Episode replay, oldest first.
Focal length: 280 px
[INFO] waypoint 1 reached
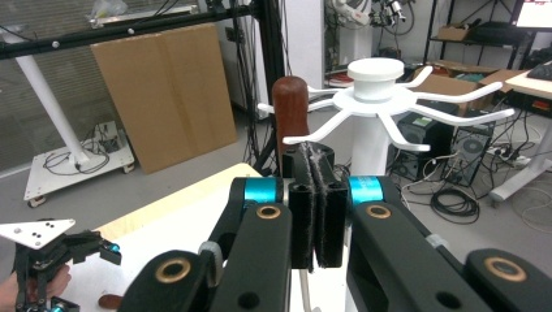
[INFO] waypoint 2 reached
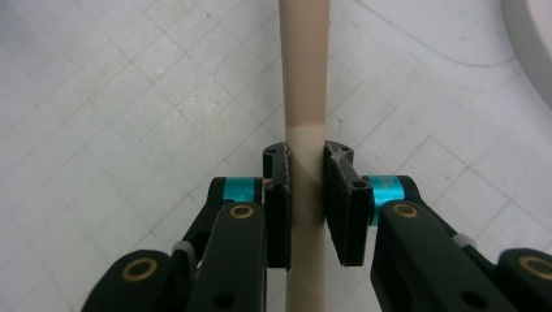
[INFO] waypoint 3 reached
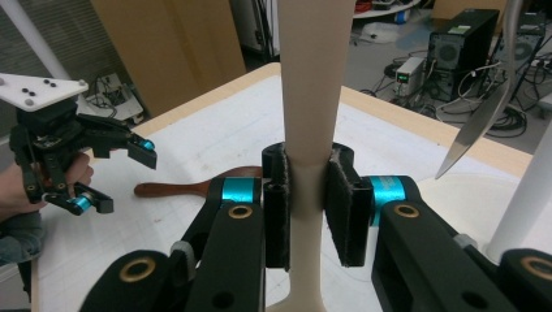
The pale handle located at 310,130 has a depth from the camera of 0.08 metres.
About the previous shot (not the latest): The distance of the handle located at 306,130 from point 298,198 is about 0.02 metres.
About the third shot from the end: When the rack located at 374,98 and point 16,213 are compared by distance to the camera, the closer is the rack located at 374,98.
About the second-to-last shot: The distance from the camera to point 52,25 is 0.17 metres.
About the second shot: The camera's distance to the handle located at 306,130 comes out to 0.09 metres.
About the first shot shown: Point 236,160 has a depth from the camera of 2.03 metres.
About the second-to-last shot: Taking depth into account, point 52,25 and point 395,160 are 0.20 metres apart.
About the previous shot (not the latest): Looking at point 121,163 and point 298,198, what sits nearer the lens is point 298,198.
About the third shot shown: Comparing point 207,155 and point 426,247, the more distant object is point 207,155.
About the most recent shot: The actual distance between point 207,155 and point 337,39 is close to 0.41 metres.
